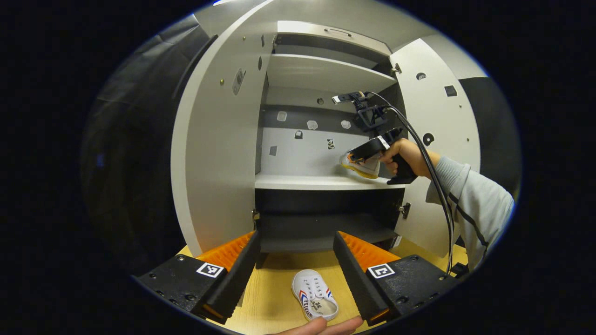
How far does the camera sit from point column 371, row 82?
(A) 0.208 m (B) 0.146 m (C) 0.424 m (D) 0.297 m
C
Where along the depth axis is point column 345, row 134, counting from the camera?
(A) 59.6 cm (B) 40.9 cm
A
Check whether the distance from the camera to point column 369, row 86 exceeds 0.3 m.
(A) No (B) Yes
B
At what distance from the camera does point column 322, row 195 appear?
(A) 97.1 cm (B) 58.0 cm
B
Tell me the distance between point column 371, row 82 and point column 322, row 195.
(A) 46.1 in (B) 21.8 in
B
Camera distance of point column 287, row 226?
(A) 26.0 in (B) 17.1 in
B
